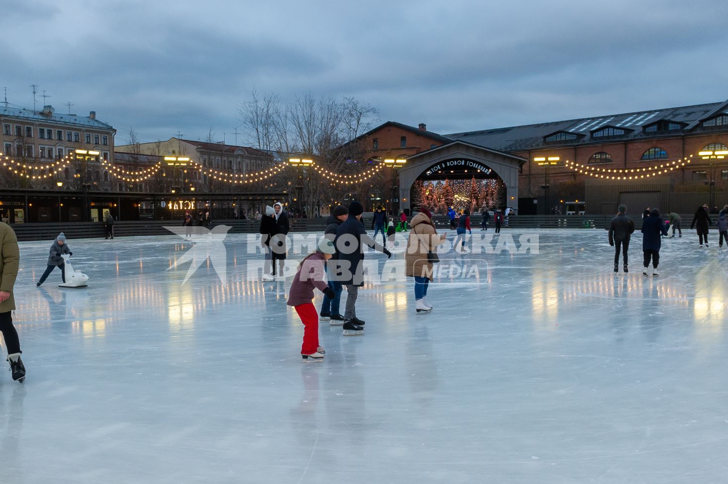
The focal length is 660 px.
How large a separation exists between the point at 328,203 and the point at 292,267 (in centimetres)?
2861

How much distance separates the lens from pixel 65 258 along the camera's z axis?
37.8ft

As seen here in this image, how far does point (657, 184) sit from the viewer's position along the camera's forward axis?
4095 centimetres

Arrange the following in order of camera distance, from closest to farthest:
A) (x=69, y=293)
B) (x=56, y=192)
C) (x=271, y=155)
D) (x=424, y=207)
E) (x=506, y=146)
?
(x=424, y=207)
(x=69, y=293)
(x=56, y=192)
(x=271, y=155)
(x=506, y=146)

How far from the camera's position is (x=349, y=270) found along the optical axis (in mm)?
7110

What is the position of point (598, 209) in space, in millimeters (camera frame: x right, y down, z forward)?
(14591, -2038, 41716)

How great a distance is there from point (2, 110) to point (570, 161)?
2100 inches

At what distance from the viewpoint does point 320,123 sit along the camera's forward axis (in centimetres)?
4149

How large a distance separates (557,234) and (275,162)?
19.1m

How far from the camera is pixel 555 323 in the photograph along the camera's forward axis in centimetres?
751

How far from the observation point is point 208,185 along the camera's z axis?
53673 millimetres

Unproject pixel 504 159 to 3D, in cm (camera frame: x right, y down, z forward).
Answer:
(914, -535, 4355)

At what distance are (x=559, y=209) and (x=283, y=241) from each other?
109ft

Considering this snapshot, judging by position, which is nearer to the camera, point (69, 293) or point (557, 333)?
point (557, 333)

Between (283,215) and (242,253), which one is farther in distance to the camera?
(242,253)

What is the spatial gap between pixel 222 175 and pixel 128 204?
5.26m

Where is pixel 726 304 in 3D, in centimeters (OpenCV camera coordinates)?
(475, 82, 878)

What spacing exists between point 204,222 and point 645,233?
26157 millimetres

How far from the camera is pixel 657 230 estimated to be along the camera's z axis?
1223cm

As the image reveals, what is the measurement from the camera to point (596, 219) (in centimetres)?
3719

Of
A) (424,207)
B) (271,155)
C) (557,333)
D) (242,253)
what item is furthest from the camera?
(271,155)

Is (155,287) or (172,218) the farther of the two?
(172,218)

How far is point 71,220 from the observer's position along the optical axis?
32935mm
